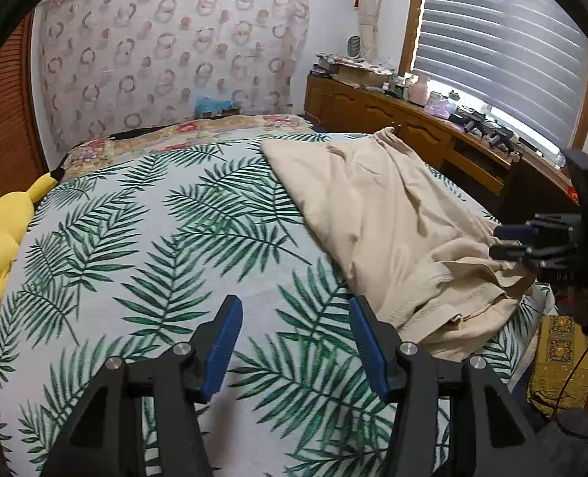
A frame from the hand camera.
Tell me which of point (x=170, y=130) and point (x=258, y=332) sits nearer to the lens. Point (x=258, y=332).
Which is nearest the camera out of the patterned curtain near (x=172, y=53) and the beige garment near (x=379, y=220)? The beige garment.
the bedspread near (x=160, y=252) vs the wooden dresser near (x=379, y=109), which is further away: The wooden dresser.
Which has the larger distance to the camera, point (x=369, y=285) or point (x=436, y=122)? Point (x=436, y=122).
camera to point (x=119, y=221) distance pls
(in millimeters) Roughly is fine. 220mm.
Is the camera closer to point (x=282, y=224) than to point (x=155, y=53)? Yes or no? Yes.
